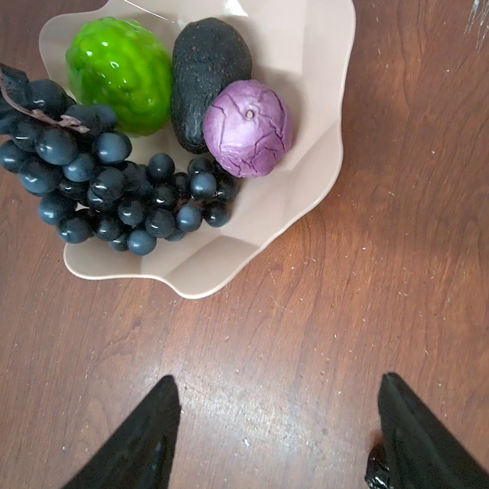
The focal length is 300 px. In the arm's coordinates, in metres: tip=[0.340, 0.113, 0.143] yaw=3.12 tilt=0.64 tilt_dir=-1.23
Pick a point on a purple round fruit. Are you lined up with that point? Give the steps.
Purple round fruit: pixel (247, 123)
Going straight down, the gripper lands at: (323, 316)
Offset right in the image ≈ -0.037 m
Offset up in the image ≈ 0.116 m
Image right, in the arm's axes = (cos(yaw), sin(yaw)) = (cos(3.12), sin(3.12)) = (-1.000, 0.022)
Image up, in the arm's axes = (-sin(yaw), cos(yaw)) = (-0.022, -1.000)
Move = offset right * image right + offset up * image up = -0.037 * (-1.000, 0.022) + 0.116 * (-0.022, -1.000) = (0.034, -0.117) m
Target = tip + move = (0.340, 0.113) + (0.034, -0.117) = (0.374, -0.004) m
Distance to move = sqrt(0.034^2 + (-0.117)^2) = 0.122 m
Lined up (within 0.02 m)? 0.122 >= 0.02, so no
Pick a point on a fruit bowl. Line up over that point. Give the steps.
Fruit bowl: pixel (294, 22)
Going straight down, the gripper lands at: (323, 316)
Offset right in the image ≈ -0.012 m
Offset up in the image ≈ 0.196 m
Image right, in the arm's axes = (cos(yaw), sin(yaw)) = (cos(3.12), sin(3.12)) = (-1.000, 0.022)
Image up, in the arm's axes = (-sin(yaw), cos(yaw)) = (-0.022, -1.000)
Move = offset right * image right + offset up * image up = -0.012 * (-1.000, 0.022) + 0.196 * (-0.022, -1.000) = (0.008, -0.196) m
Target = tip + move = (0.340, 0.113) + (0.008, -0.196) = (0.348, -0.083) m
Distance to move = sqrt(0.008^2 + (-0.196)^2) = 0.196 m
Lined up before the move (within 0.02 m)? 0.196 >= 0.02, so no
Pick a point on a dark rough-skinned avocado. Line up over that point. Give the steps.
Dark rough-skinned avocado: pixel (211, 56)
Going straight down, the gripper lands at: (323, 316)
Offset right in the image ≈ -0.067 m
Offset up in the image ≈ 0.169 m
Image right, in the arm's axes = (cos(yaw), sin(yaw)) = (cos(3.12), sin(3.12)) = (-1.000, 0.022)
Image up, in the arm's axes = (-sin(yaw), cos(yaw)) = (-0.022, -1.000)
Move = offset right * image right + offset up * image up = -0.067 * (-1.000, 0.022) + 0.169 * (-0.022, -1.000) = (0.063, -0.170) m
Target = tip + move = (0.340, 0.113) + (0.063, -0.170) = (0.403, -0.057) m
Distance to move = sqrt(0.063^2 + (-0.170)^2) = 0.181 m
Lined up before the move (within 0.02 m)? 0.181 >= 0.02, so no
